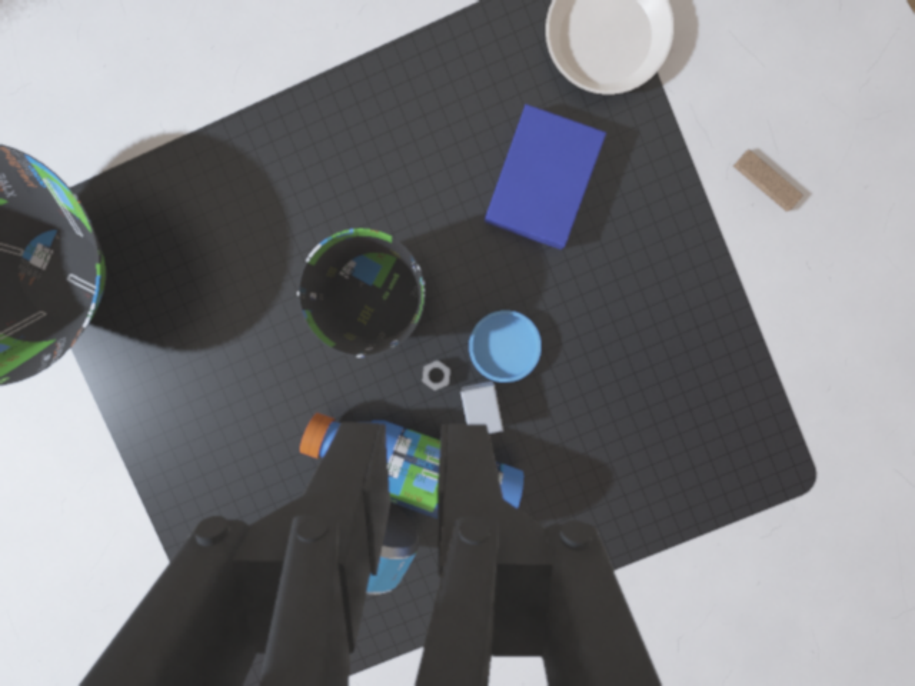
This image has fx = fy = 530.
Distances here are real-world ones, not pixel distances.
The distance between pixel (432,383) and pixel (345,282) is 0.100 meters.
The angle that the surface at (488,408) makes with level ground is 1 deg.
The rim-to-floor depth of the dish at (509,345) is 0.009 meters.
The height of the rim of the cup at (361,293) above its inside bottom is 0.055 meters.
